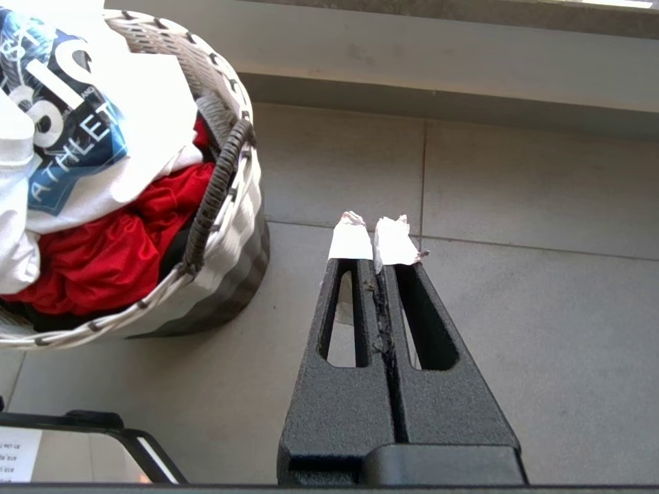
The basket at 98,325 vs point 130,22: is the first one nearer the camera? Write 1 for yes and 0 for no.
1
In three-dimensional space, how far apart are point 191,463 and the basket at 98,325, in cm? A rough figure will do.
37 cm
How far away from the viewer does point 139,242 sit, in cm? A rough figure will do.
38 cm
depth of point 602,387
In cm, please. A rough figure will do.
66 cm
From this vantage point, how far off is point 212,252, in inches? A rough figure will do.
15 in
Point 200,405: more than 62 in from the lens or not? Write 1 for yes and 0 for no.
0
